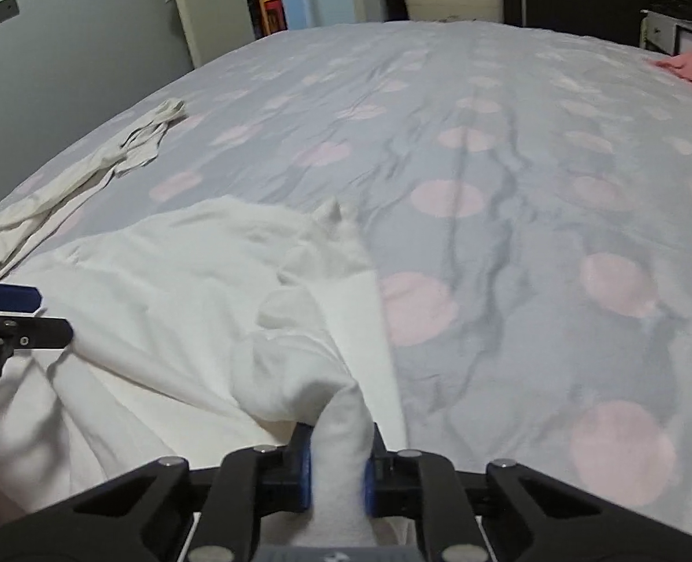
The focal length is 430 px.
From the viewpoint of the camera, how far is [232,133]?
0.622 m

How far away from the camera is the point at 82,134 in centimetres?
158.6

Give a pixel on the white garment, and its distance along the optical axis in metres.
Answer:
(161, 310), 0.270 metres

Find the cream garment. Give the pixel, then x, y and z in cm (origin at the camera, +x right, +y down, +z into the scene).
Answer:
(115, 159), at (-35.1, -19.5, 58.5)

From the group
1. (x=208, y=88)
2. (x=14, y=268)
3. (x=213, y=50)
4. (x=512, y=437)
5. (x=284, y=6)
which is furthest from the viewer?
(x=284, y=6)

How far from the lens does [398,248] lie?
0.353 metres

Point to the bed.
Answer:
(520,200)

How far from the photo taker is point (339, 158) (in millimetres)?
498

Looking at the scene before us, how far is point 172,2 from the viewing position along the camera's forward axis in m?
1.758

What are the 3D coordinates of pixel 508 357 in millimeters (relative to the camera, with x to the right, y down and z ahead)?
(104, 47, 261)

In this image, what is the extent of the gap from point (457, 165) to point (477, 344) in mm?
252

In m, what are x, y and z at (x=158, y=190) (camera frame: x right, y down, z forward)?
(-0.237, -0.120, 0.511)

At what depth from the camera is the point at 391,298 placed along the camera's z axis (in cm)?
31.2

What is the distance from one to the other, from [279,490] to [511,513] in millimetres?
51

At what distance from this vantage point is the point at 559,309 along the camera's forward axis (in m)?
0.286

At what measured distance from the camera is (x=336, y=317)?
0.817 feet

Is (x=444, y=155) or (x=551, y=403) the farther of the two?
(x=444, y=155)

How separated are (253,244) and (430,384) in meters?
0.167

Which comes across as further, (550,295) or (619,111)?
(619,111)

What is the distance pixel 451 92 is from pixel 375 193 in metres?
0.358
